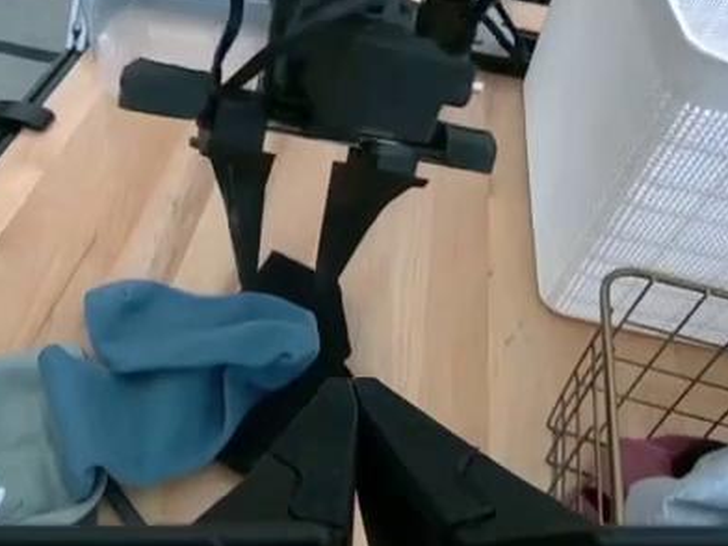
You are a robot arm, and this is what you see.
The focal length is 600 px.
Is the fabric at (x=199, y=351) wider than a width of 33 centimetres? Return JSON.
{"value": false}
Holding the camera still, in which sideways direction must the fabric at (x=199, y=351) be moved to be centred in the image? Return JSON.
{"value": "right"}
